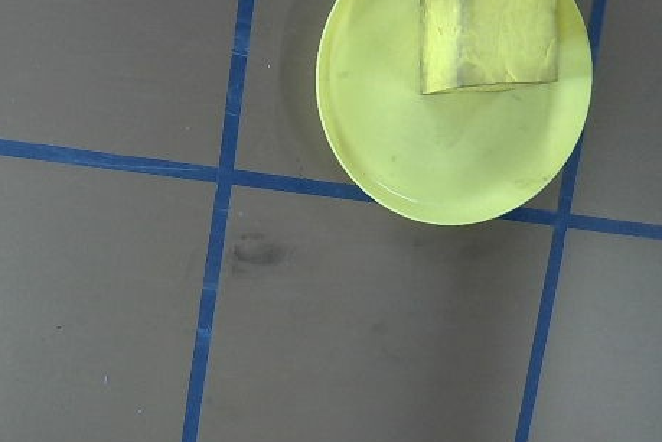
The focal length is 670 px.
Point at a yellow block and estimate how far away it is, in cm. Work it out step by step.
Pixel: (486, 31)
Endpoints: (418, 36), (558, 31)
Apparent size = sqrt((558 - 418)**2 + (36 - 31)**2) = 140 px
Physical size ~ 8.3 cm
Distance = focal length * physical size / apparent size = 670 * 8.3 / 140 = 39.7 cm
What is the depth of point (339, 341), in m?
0.452
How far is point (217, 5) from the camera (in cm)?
41.2
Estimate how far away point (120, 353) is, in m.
0.432
